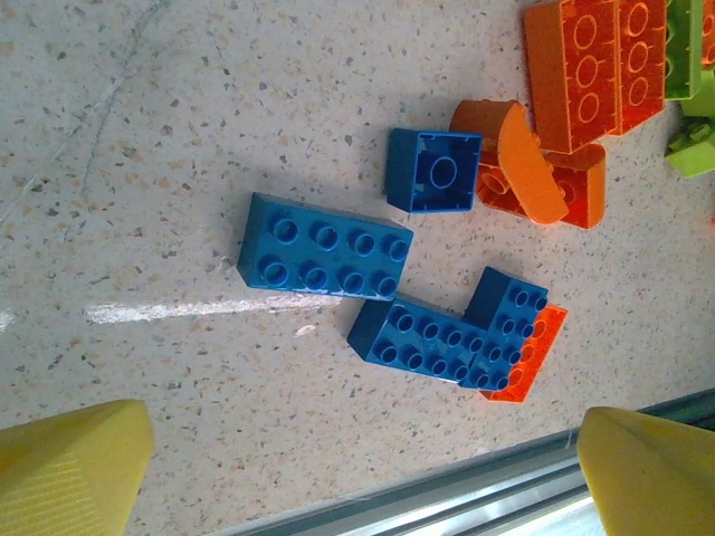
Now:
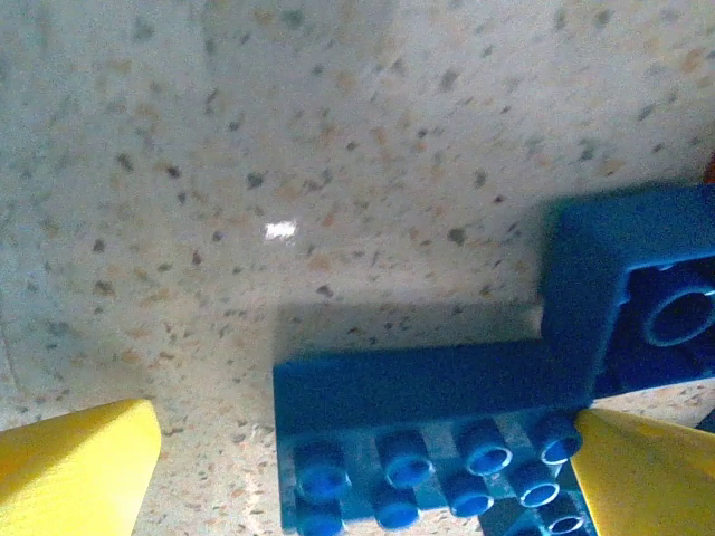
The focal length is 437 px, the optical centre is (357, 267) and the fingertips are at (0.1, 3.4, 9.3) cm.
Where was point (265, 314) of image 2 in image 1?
[249, 167]
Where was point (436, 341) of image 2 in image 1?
[335, 205]
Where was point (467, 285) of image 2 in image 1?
[351, 171]
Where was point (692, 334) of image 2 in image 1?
[448, 182]
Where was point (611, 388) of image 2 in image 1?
[420, 208]
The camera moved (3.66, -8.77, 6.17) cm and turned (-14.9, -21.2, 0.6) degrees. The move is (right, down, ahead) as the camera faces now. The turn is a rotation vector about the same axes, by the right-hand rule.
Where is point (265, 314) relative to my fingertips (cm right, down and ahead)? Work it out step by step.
Match in image 1: (249, 167)
Lens distortion: small
Without the rotation = (249, 167) rotated by (14.9, 21.2, -0.6) degrees = (410, 40)
Disparity in y = 40 − 314 = -274 px
Pixels from centre = 40 − 267 = -227 px
Depth = (focal length × move down − pixels from centre × move ahead) ÷ disparity = (437 × (-8.77) − (-227) × 6.17) ÷ (-274) = (-3832.49 − (-1400.59)) ÷ (-274) = -2431.9 ÷ (-274) = 8.9 cm
Right of the camera = (x − centre x) × depth ÷ focal length = (265 − 357) × 8.9 ÷ 437 = -1.9 cm
Down from the camera = (y − centre y) × depth ÷ focal length = (314 − 267) × 8.9 ÷ 437 = 1.0 cm
From the fingertips = (right, down, depth) − fingertips = (-1.9, 1.0, 8.9) − (0.1, 3.4, 9.3) = (-2.0, -2.4, -0.4) cm
Is that point where the fingertips would close? no
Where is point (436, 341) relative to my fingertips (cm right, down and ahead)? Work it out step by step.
Match in image 1: (335, 205)
Lens distortion: small
Without the rotation = (335, 205) rotated by (14.9, 21.2, -0.6) degrees = (506, 73)
Disparity in y = 73 − 341 = -268 px
Pixels from centre = 73 − 267 = -194 px
Depth = (focal length × move down − pixels from centre × move ahead) ÷ disparity = (437 × (-8.77) − (-194) × 6.17) ÷ (-268) = (-3832.49 − (-1196.98)) ÷ (-268) = -2635.51 ÷ (-268) = 9.8 cm
Right of the camera = (x − centre x) × depth ÷ focal length = (436 − 357) × 9.8 ÷ 437 = 1.8 cm
Down from the camera = (y − centre y) × depth ÷ focal length = (341 − 267) × 9.8 ÷ 437 = 1.7 cm
From the fingertips = (right, down, depth) − fingertips = (1.8, 1.7, 9.8) − (0.1, 3.4, 9.3) = (1.7, -1.7, 0.5) cm
Is that point where the fingertips would close? maybe
